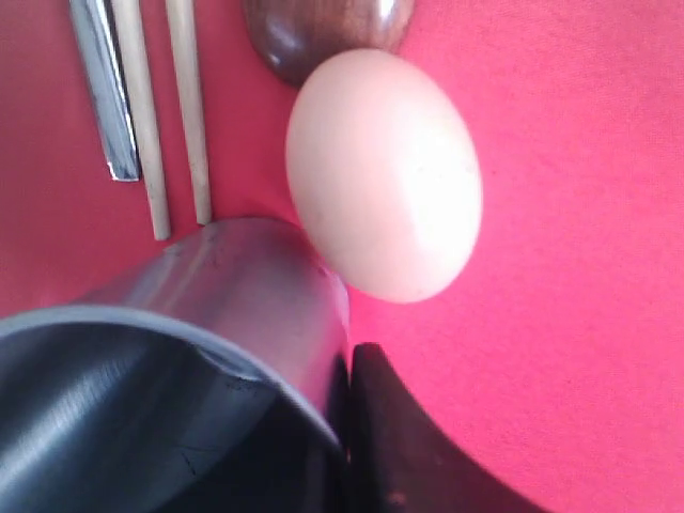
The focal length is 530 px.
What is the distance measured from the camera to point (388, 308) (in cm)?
15.5

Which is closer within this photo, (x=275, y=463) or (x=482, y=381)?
(x=275, y=463)

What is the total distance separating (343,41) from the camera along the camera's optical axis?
0.391 ft

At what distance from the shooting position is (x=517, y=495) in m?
0.065

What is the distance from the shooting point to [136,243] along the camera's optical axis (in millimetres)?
165

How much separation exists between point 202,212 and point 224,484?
0.322ft

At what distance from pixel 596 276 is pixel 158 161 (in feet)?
0.404

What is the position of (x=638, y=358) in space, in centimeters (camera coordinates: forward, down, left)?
(14.4, 3.3, -8.1)

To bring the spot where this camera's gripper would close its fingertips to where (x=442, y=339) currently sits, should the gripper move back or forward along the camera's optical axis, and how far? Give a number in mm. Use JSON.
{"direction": "forward", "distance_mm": 35}

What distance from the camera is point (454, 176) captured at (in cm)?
10.5

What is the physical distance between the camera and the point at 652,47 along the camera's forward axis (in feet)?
0.384

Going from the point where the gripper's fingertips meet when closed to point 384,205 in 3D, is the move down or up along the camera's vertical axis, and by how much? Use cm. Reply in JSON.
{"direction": "up", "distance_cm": 4.0}

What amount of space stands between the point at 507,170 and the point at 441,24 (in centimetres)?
3.9

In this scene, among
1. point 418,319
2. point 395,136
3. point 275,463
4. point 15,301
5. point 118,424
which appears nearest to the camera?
point 275,463

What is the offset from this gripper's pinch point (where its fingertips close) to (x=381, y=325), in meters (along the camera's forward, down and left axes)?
(0.037, -0.007, -0.011)

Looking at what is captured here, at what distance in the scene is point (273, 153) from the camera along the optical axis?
14.4 centimetres

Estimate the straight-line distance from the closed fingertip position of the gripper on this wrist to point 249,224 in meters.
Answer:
0.049

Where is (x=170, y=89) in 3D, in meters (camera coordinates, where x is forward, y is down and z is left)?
(0.144, -0.040, 0.046)

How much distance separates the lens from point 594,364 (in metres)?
0.148

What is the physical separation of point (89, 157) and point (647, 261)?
15.6 centimetres

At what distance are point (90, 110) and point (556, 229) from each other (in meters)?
0.132

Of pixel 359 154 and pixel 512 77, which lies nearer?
pixel 359 154

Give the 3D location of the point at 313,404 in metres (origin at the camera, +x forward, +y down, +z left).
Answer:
(0.086, 0.028, 0.004)

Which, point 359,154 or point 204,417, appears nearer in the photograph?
point 359,154

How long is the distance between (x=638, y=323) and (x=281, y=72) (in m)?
0.114

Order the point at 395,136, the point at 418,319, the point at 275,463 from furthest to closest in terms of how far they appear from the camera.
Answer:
1. the point at 418,319
2. the point at 395,136
3. the point at 275,463

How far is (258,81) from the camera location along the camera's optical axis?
13.8 cm
